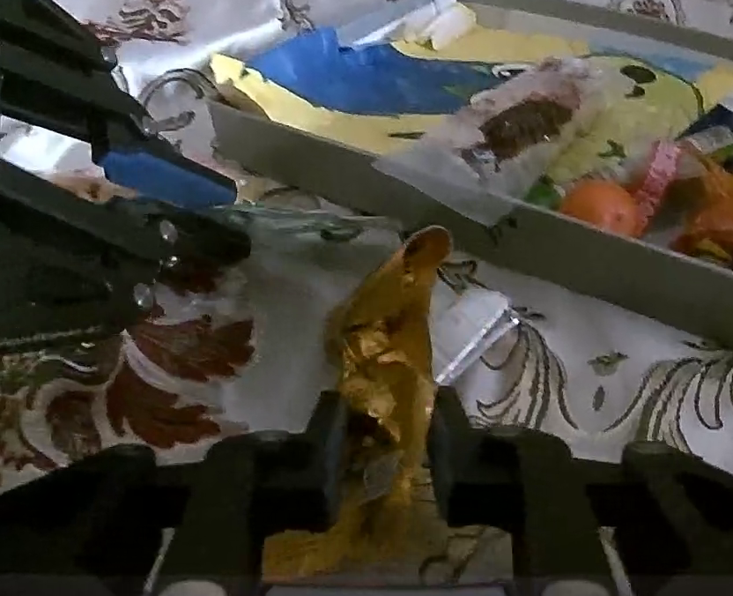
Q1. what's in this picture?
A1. a dark gripper is closed around a crumpled gold wrapper above a patterned tablecloth, with a grey tray of colorful items behind it.

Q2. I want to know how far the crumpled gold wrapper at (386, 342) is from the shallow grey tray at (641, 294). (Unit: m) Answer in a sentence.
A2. Taking depth into account, the crumpled gold wrapper at (386, 342) and the shallow grey tray at (641, 294) are 0.115 meters apart.

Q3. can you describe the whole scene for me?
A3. two black jaws at the bottom hold a shiny gold wrapper over a pale cloth with dark red and grey leafy patterns. another black gripper with a blue patch reaches in from the left. at the back there's a shallow grey tray with a colorful picture inside, plus a clear wrapper and some orange items.

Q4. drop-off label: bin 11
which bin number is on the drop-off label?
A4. the drop-off label says bin 11.

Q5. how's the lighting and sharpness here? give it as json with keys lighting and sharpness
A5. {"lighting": "dim and uneven", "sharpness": "somewhat soft"}

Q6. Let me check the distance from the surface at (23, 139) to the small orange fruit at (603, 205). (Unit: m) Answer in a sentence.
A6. The actual distance between the surface at (23, 139) and the small orange fruit at (603, 205) is close to 0.277 meters.

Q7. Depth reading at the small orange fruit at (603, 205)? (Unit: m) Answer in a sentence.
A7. The small orange fruit at (603, 205) is at a depth of 0.232 meters.

